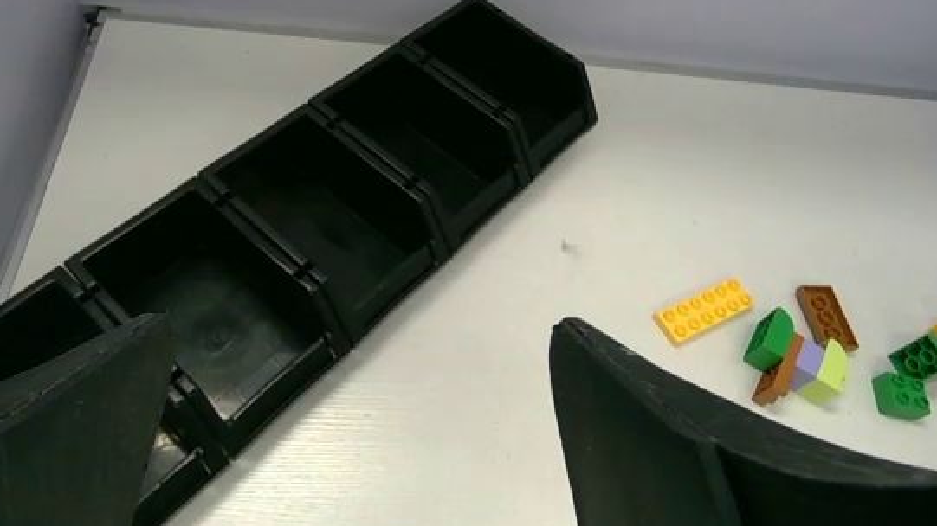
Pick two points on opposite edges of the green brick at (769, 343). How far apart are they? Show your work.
Physical span ~ 5.5 cm
Opposite edges: (757, 369), (785, 311)
Apparent span = sqrt((785 - 757)**2 + (369 - 311)**2) = 64 px
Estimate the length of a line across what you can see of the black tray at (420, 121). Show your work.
Physical span ~ 17.5 cm
Opposite edges: (366, 66), (499, 205)
Apparent span = sqrt((499 - 366)**2 + (205 - 66)**2) = 192 px
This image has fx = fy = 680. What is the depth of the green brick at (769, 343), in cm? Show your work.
Depth = focal length * physical span / apparent span = 680 * 5.5 / 64 = 58.4 cm
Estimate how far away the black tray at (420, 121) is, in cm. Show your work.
Depth = focal length * physical span / apparent span = 680 * 17.5 / 192 = 62.0 cm
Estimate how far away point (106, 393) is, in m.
0.114
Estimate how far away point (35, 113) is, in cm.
64.2
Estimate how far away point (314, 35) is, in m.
0.757
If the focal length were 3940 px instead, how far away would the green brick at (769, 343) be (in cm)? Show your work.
Depth = focal length * physical span / apparent span = 3940 * 5.5 / 64 = 338.6 cm
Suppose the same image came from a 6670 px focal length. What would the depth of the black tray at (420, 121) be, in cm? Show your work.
Depth = focal length * physical span / apparent span = 6670 * 17.5 / 192 = 607.9 cm
